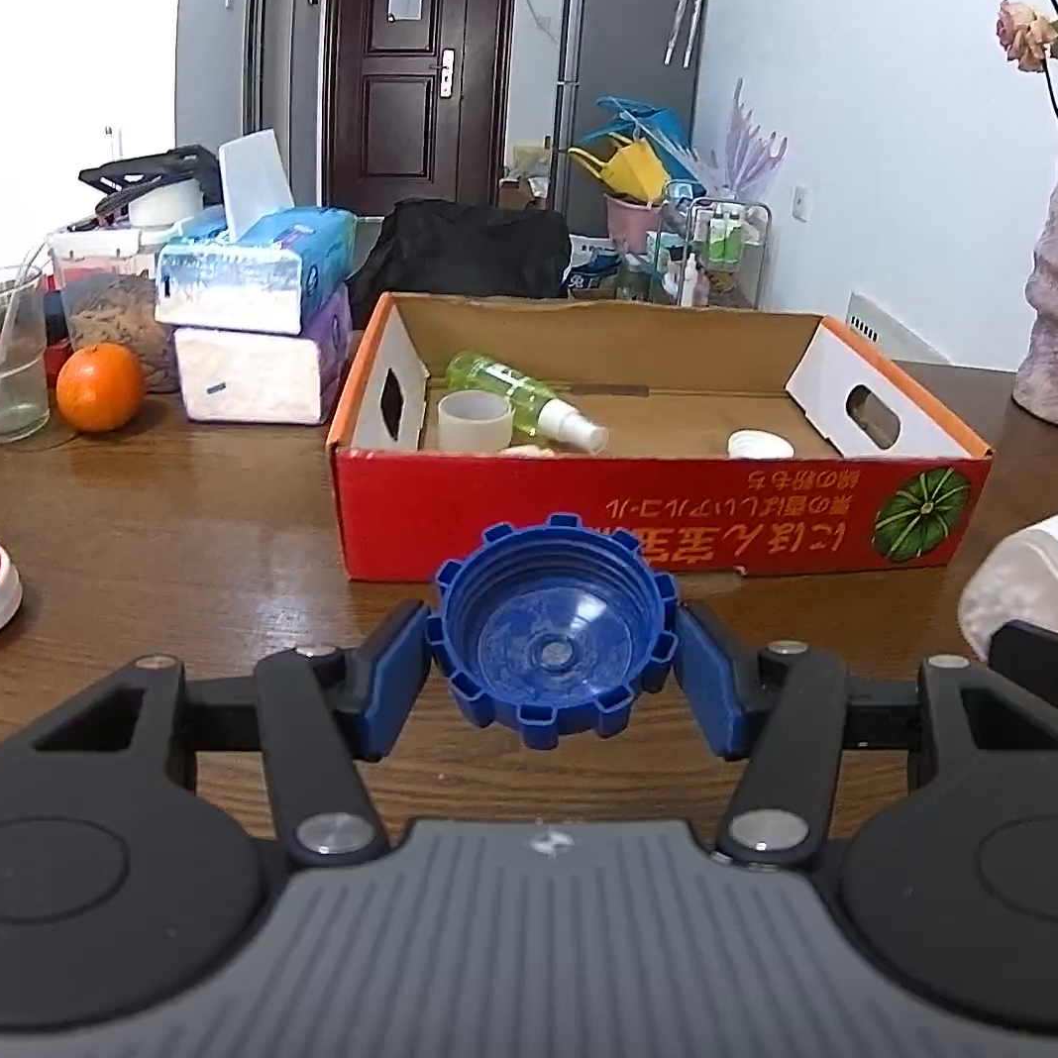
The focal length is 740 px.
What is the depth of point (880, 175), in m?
1.423
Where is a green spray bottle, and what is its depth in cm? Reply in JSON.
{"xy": [525, 394], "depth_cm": 46.6}
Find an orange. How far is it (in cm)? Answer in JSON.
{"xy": [101, 389], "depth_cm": 41.5}
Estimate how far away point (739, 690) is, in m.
0.102
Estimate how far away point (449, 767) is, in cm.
24.5
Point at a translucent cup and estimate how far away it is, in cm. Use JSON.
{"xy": [476, 424], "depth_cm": 43.1}
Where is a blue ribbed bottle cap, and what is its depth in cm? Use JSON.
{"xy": [555, 632], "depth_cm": 15.8}
